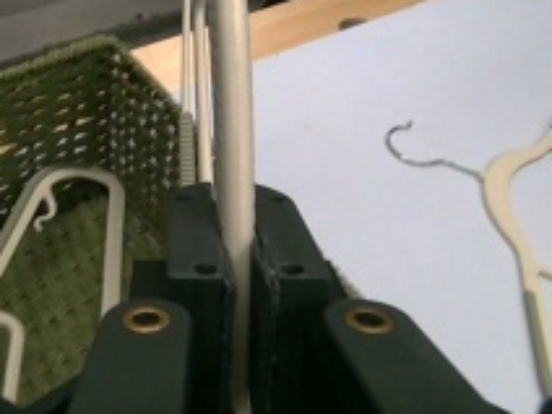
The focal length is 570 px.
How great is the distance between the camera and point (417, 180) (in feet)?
1.563

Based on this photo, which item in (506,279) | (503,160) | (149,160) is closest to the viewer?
(149,160)

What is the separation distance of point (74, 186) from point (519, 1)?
59.1 cm

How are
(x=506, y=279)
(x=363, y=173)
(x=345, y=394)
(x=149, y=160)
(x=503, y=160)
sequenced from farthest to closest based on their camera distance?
(x=503, y=160)
(x=363, y=173)
(x=506, y=279)
(x=149, y=160)
(x=345, y=394)

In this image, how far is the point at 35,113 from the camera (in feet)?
1.034

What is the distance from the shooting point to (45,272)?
0.338m

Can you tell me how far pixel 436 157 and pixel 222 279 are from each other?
1.461ft

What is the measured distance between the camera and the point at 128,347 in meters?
0.065

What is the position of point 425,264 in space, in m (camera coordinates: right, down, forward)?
(0.101, 0.040, 0.420)

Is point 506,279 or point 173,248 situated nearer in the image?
point 173,248

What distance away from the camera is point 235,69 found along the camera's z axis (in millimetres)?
88

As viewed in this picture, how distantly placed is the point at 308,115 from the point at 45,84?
0.254 metres

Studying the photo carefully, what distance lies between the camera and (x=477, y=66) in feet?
1.992

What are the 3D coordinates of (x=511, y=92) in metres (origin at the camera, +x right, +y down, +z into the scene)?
(0.219, -0.110, 0.587)

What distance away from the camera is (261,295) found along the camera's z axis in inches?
3.31

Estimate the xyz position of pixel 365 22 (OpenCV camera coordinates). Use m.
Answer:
(0.098, -0.210, 0.667)

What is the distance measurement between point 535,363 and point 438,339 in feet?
0.192

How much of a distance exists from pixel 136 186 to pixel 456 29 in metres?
0.440

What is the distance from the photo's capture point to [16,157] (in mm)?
327

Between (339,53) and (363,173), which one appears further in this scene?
(339,53)

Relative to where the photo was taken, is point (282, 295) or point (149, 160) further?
point (149, 160)

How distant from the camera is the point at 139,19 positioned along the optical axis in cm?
162.3

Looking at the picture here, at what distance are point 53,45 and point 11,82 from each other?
51.74 inches
